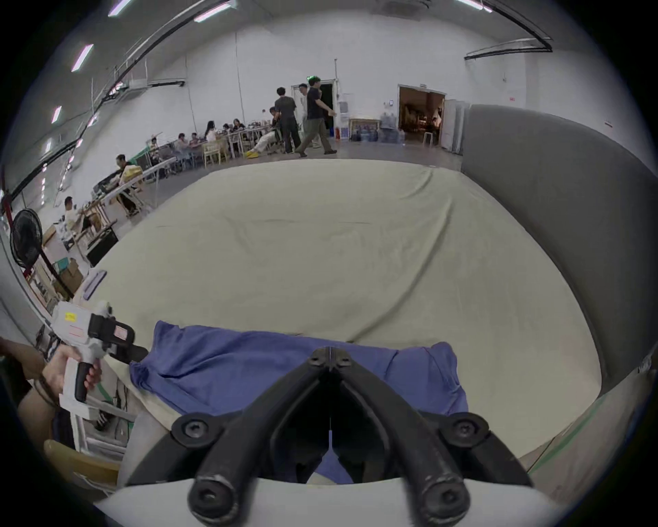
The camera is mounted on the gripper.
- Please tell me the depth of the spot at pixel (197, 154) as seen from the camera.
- 442.4 cm.
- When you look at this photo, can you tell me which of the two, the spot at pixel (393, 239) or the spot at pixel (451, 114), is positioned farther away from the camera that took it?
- The spot at pixel (451, 114).
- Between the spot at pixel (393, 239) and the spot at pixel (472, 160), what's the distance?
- 101.6 cm.
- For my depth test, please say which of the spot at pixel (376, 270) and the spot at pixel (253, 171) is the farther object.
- The spot at pixel (253, 171).
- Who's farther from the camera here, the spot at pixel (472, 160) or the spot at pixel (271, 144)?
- The spot at pixel (271, 144).
